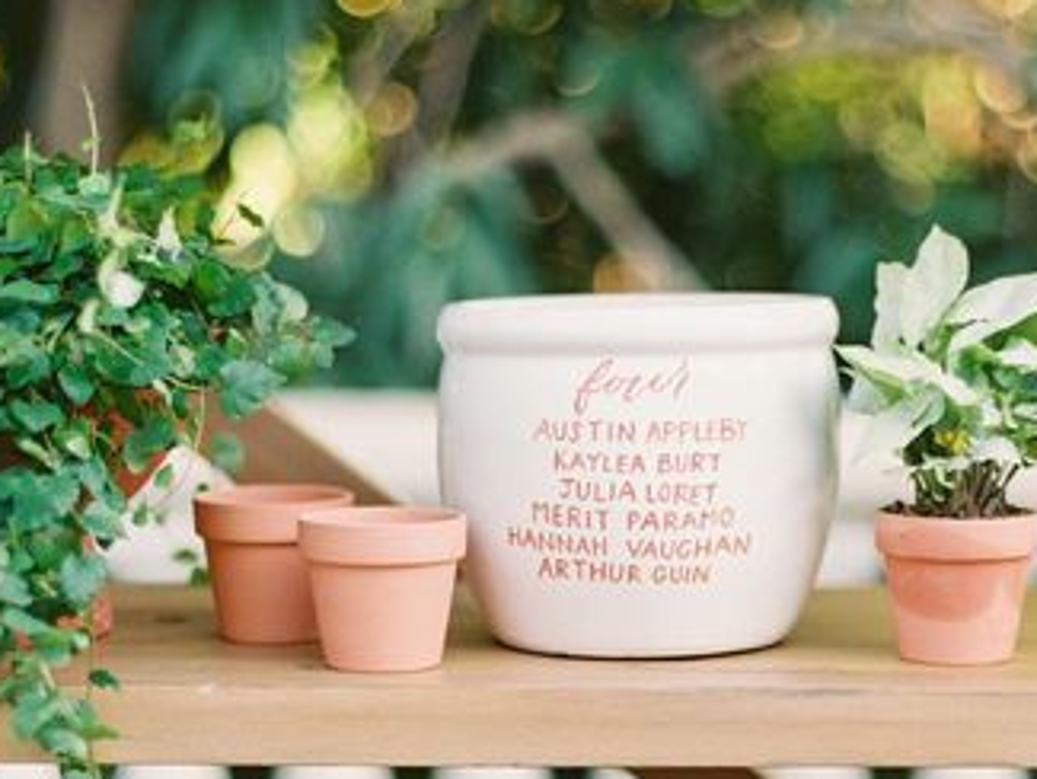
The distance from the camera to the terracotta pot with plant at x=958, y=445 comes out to 5 ft.
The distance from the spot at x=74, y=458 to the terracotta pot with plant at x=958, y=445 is 1 ft.
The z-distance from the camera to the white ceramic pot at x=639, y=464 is 5 ft.
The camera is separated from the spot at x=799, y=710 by 5 ft.
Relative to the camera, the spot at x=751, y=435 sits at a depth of 5 ft.
